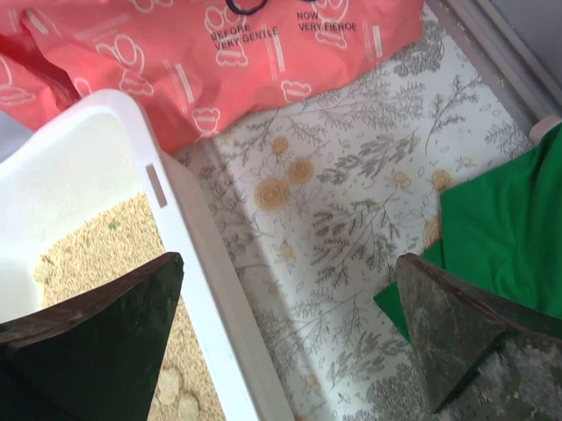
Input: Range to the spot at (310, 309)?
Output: 38.1 cm
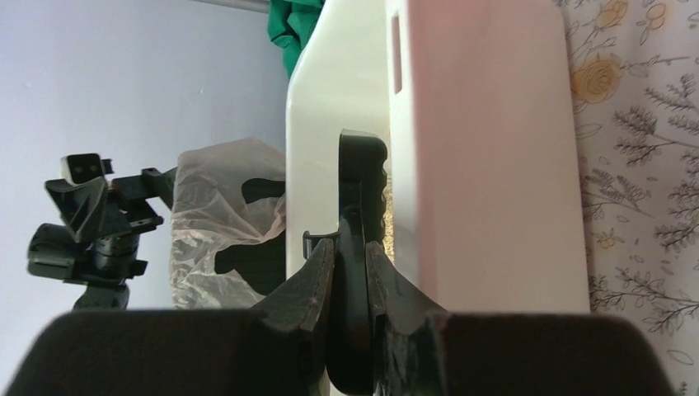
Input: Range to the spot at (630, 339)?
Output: 3.3 cm
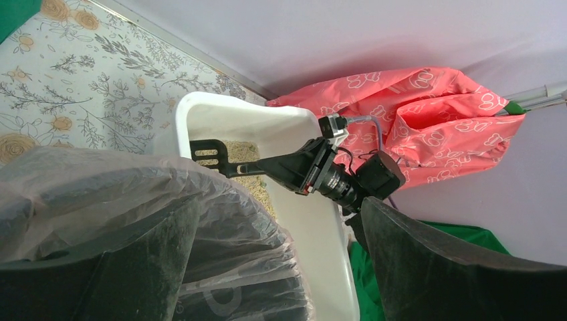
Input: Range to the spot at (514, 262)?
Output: 6.7 cm
